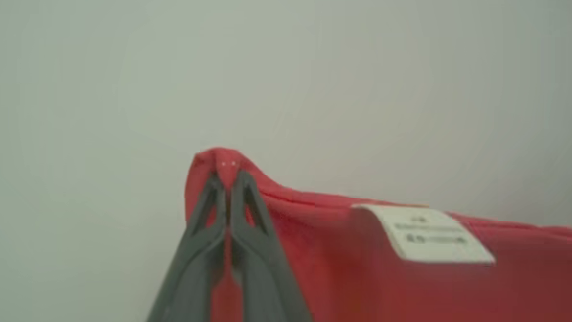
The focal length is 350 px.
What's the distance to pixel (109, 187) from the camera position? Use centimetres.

It's 26.5 centimetres away.

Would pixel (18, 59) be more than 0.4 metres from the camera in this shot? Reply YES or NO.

NO.

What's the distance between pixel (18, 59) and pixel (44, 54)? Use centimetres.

I get 1.8 centimetres.

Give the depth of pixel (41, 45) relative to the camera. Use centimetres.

It's 22.2 centimetres away.

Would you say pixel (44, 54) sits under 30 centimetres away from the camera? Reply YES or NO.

YES.

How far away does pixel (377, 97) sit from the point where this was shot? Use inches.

That's 14.4 inches.

